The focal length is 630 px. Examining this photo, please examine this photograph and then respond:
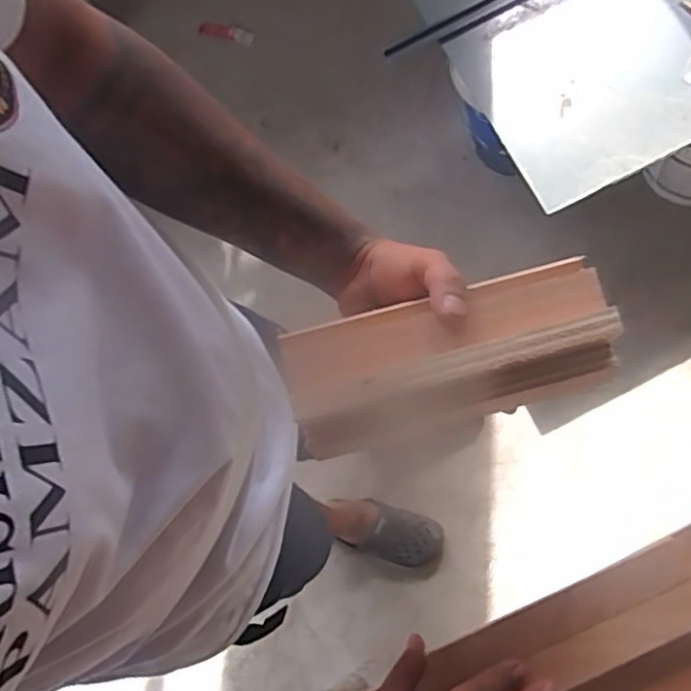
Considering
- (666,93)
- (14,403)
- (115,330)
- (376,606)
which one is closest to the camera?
(14,403)

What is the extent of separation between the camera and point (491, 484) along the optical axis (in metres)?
1.380

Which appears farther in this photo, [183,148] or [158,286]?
[183,148]

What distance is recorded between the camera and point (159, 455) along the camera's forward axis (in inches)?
14.82

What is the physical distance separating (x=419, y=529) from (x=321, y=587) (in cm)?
26.2

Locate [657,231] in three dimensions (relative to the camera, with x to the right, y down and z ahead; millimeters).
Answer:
(781, -286, 1477)

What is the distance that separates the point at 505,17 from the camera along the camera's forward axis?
4.360 ft

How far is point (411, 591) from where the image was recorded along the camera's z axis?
4.435 ft

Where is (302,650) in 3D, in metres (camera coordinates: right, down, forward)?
(-0.083, 0.658, 1.385)

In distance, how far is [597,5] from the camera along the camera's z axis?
1263 mm

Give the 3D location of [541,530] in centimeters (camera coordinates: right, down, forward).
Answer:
(42.8, 40.2, 131.4)

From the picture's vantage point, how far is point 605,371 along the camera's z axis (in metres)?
0.417

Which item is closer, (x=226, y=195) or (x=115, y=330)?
(x=115, y=330)

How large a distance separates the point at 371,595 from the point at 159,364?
3.768ft

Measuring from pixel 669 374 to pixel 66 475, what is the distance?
4.436 feet

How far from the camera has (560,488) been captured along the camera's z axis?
52.21 inches

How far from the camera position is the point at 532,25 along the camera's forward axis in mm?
1286

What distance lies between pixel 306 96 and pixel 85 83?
1528 millimetres

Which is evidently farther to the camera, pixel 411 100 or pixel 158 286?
pixel 411 100

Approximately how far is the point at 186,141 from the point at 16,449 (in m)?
0.250

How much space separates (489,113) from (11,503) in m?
1.252

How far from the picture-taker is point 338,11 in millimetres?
1897

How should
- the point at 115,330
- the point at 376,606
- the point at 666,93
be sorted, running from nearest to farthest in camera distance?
the point at 115,330
the point at 666,93
the point at 376,606
